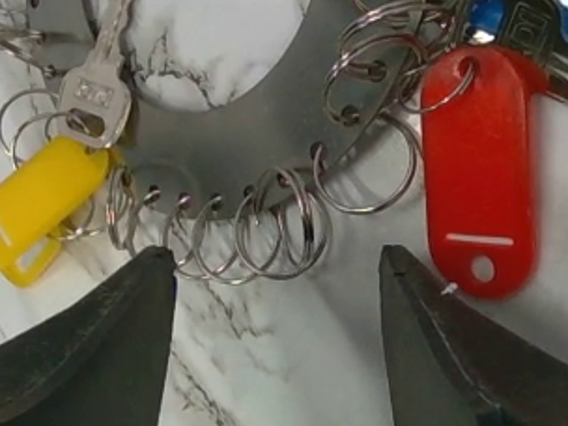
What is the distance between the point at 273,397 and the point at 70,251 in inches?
3.23

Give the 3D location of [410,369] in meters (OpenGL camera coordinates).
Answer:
(0.018, -0.022, -0.107)

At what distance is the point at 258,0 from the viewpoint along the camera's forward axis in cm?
17.4

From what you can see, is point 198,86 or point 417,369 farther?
point 198,86

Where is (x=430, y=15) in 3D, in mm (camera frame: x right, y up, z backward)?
(28, 38, -140)

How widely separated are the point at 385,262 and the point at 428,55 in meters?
0.042

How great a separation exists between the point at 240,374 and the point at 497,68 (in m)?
0.100

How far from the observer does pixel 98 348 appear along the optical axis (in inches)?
3.76

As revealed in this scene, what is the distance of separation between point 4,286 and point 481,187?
0.558ft

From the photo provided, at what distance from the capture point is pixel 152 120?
19.6 cm

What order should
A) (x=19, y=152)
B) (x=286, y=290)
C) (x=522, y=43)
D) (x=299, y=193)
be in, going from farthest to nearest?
(x=19, y=152), (x=286, y=290), (x=299, y=193), (x=522, y=43)

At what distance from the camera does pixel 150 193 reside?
19.7 cm

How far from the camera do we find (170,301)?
14.4 cm

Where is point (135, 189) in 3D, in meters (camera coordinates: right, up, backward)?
(-0.041, 0.007, -0.203)

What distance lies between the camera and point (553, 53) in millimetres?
129

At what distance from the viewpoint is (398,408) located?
0.401 feet

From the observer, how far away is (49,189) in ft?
0.660

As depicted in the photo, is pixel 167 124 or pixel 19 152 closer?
pixel 167 124

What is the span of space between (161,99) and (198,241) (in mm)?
40

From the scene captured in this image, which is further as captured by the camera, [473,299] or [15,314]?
[15,314]

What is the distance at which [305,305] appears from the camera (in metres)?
0.174

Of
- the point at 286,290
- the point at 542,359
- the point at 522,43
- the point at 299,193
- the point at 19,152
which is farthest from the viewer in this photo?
the point at 19,152
